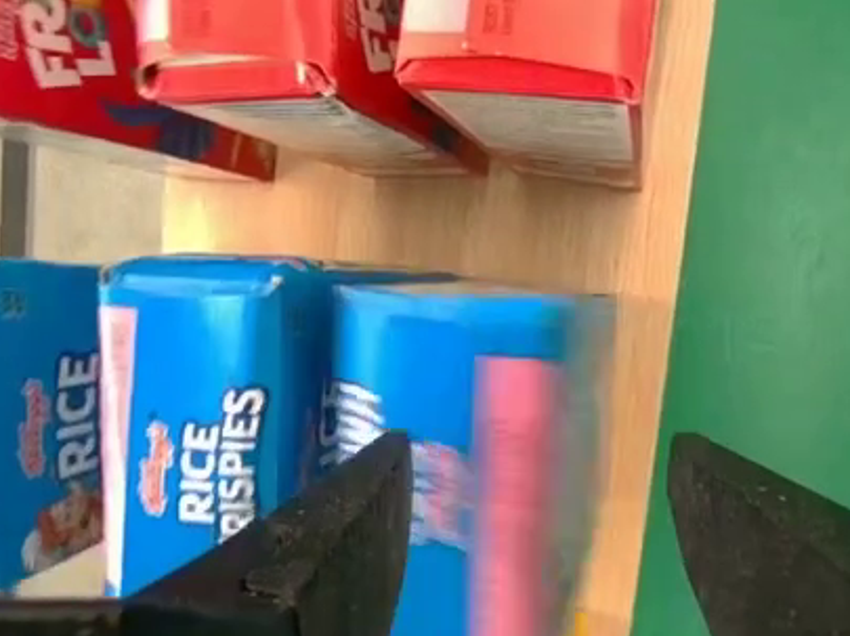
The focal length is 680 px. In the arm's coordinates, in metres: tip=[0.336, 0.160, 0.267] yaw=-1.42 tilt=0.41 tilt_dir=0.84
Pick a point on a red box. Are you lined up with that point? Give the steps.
Red box: pixel (527, 32)
Spot straight below the gripper: (550, 452)
Gap right in the image ≈ -0.002 m
Gap up in the image ≈ 0.069 m
Image right, in the arm's axes = (cos(yaw), sin(yaw)) = (cos(-1.42), sin(-1.42)) = (0.150, -0.989)
Image up, in the arm's axes = (-sin(yaw), cos(yaw)) = (0.989, 0.150)
Move = gap right * image right + gap up * image up = -0.002 * (0.150, -0.989) + 0.069 * (0.989, 0.150) = (0.068, 0.012) m
Target = tip + move = (0.336, 0.160) + (0.068, 0.012) = (0.404, 0.172) m
Distance to move = sqrt(0.068^2 + 0.012^2) = 0.069 m
Lined up (within 0.02 m)? 0.069 >= 0.02, so no
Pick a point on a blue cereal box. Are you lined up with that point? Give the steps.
Blue cereal box: pixel (466, 357)
Spot straight below the gripper: (550, 452)
Gap right in the image ≈ -0.013 m
Gap up in the image ≈ 0.017 m
Image right, in the arm's axes = (cos(yaw), sin(yaw)) = (cos(-1.42), sin(-1.42)) = (0.150, -0.989)
Image up, in the arm's axes = (-sin(yaw), cos(yaw)) = (0.989, 0.150)
Move = gap right * image right + gap up * image up = -0.013 * (0.150, -0.989) + 0.017 * (0.989, 0.150) = (0.015, 0.015) m
Target = tip + move = (0.336, 0.160) + (0.015, 0.015) = (0.351, 0.175) m
Distance to move = sqrt(0.015^2 + 0.015^2) = 0.021 m
Lined up (within 0.02 m)? 0.021 >= 0.02, so no
